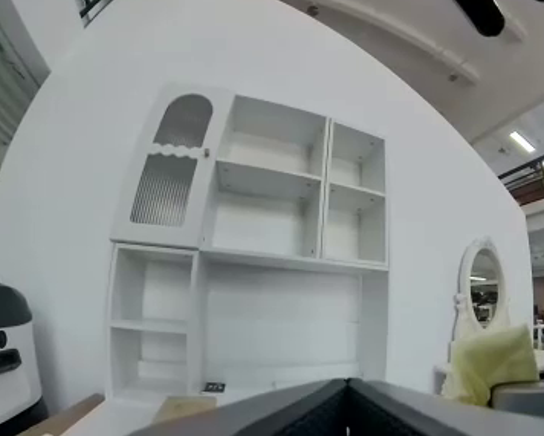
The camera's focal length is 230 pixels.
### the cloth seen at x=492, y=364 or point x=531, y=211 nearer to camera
The cloth seen at x=492, y=364.

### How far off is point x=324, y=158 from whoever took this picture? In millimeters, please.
It's about 919 mm away.

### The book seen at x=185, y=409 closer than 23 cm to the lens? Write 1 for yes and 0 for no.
0

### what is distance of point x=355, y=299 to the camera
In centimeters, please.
About 100.3 cm.

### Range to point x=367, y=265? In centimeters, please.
Roughly 79.8 cm.

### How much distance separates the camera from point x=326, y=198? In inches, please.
Somewhere near 33.9 in.

